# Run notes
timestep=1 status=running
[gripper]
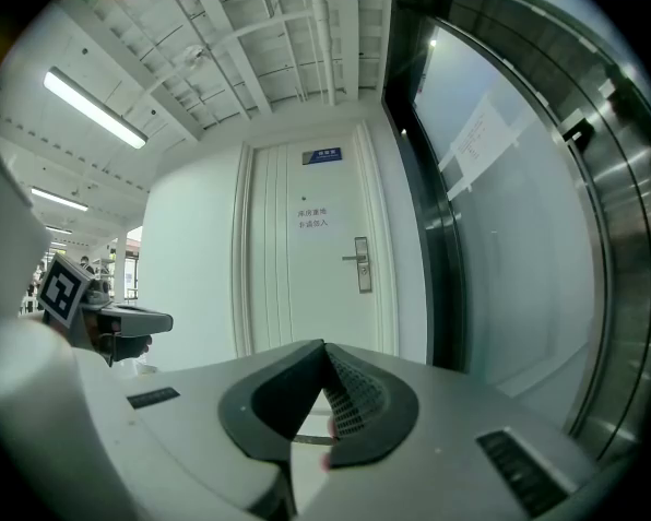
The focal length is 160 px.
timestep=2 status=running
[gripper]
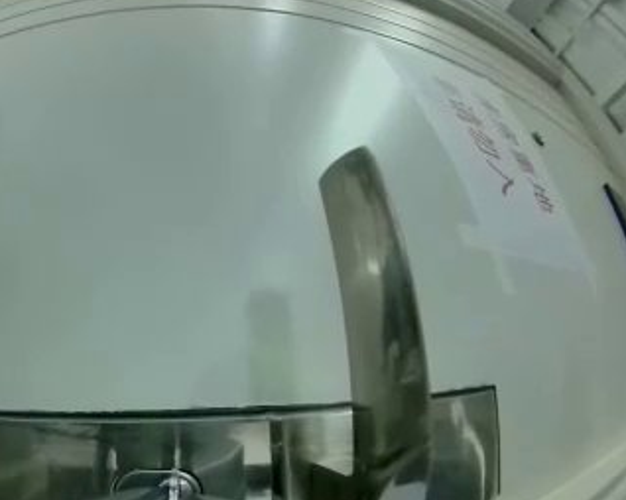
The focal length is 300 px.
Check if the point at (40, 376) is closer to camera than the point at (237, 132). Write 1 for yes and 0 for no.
1
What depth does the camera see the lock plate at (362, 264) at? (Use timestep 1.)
Roughly 0.973 m.
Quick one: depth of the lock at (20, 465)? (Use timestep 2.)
The lock at (20, 465) sits about 0.060 m away.
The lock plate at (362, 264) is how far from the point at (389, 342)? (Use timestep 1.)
I get 0.481 m.
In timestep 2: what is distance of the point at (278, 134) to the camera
Depth: 0.225 m.
